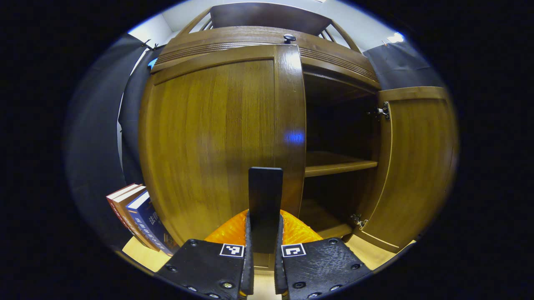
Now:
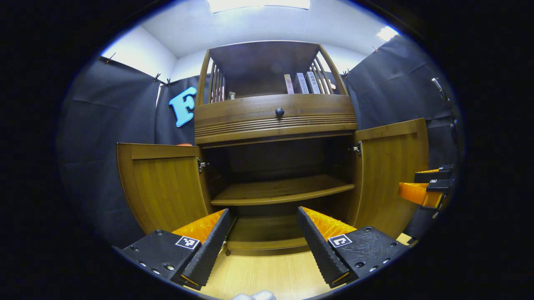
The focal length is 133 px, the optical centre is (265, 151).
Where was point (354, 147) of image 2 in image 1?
[379, 109]
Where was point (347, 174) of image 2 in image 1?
[365, 148]
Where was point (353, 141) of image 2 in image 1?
[377, 102]
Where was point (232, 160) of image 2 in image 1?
hidden
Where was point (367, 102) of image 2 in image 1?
hidden
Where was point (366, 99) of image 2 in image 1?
hidden
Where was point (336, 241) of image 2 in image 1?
on the gripper
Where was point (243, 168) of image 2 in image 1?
hidden
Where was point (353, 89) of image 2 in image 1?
hidden
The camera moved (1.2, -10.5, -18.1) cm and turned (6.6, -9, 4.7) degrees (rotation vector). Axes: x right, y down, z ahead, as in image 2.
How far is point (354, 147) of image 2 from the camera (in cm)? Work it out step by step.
In image 1: (379, 109)
Lens distortion: too large to triangulate
Depth ≈ 37.3 cm
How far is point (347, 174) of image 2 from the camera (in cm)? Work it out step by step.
In image 1: (365, 148)
Lens distortion: too large to triangulate
Depth ≈ 44.4 cm
